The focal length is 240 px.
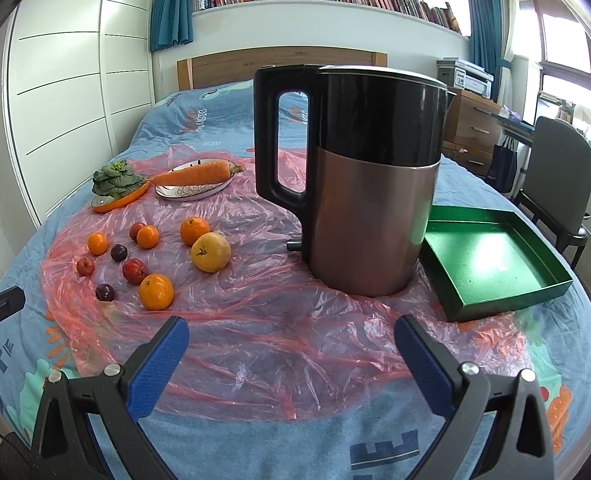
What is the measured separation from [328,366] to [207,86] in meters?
1.907

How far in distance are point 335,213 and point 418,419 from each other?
0.677 ft

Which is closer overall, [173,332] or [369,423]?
[173,332]

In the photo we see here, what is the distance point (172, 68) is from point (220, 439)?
2.160 m

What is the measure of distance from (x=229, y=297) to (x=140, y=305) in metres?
0.115

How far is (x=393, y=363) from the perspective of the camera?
184 mm

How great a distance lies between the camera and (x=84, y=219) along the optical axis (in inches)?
15.62

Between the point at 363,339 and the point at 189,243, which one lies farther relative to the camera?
the point at 189,243

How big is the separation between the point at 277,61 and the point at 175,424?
6.175 ft

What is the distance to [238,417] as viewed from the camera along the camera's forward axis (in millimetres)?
155

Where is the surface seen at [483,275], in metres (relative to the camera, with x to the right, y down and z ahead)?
(0.272, 0.049, 0.270)

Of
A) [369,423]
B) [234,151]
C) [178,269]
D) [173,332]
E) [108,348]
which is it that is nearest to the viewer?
[173,332]

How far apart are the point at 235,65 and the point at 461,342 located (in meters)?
1.905

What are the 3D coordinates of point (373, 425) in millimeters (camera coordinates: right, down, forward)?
(64, 151, 147)

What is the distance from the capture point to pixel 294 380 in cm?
18.1

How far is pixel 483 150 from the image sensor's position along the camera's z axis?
1356 millimetres

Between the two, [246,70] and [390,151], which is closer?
[390,151]

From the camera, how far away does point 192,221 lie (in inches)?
13.00

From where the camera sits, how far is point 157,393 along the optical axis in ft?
0.224

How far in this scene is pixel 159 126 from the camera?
1.023 meters

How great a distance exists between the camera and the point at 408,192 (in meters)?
0.193

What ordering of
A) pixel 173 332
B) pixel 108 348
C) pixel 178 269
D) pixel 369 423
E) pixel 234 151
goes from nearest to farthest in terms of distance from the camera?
pixel 173 332, pixel 369 423, pixel 108 348, pixel 178 269, pixel 234 151

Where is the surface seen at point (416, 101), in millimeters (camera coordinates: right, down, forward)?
(93, -107, 148)
